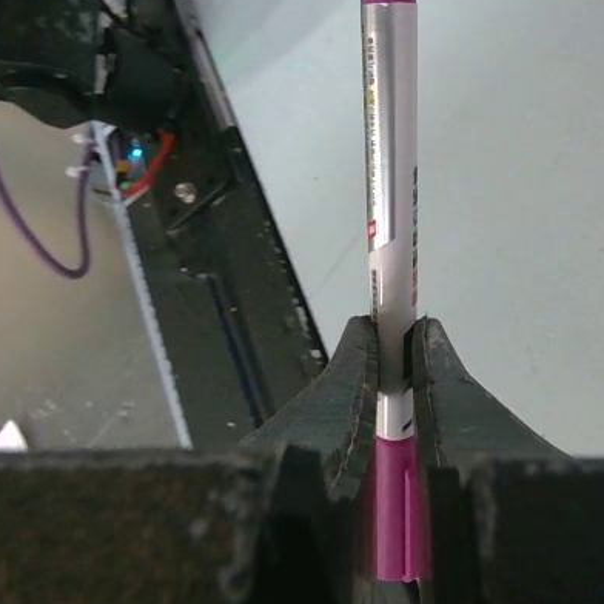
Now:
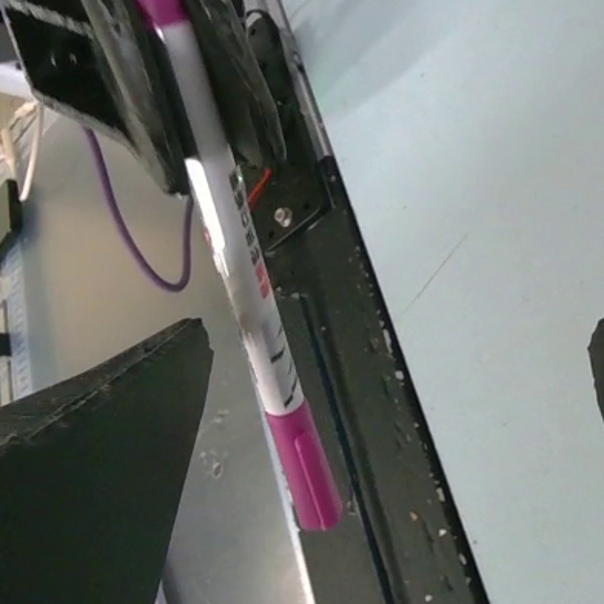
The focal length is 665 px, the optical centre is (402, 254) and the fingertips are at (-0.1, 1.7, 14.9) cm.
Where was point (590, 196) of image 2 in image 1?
[506, 160]
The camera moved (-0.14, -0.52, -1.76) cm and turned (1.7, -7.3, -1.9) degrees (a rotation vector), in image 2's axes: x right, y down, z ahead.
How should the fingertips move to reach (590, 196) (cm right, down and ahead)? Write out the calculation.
Same point in image 1: (506, 160)
Lens distortion: small
Without the rotation = (506, 160) rotated by (-1.7, 7.3, 1.9) degrees = (597, 183)
Disparity in y = 183 - 196 = -13 px
Pixels from centre = 183 - 254 = -71 px
Depth = (focal length · move down - pixels from centre · move ahead) / disparity = (665 · (-0.52) - (-71) · (-1.76)) / (-13) = (-345.8 - 124.96) / (-13) = -470.76 / (-13) = 36.2 cm
Right of the camera = (x - centre x) · depth / focal length = (590 - 402) · 36.2 / 665 = 10.2 cm
Down from the camera = (y - centre y) · depth / focal length = (196 - 254) · 36.2 / 665 = -3.2 cm
From the fingertips = (right, down, depth) - fingertips = (10.2, -3.2, 36.2) - (-0.1, 1.7, 14.9) = (10.3, -4.9, 21.3) cm
Between the fingers? no
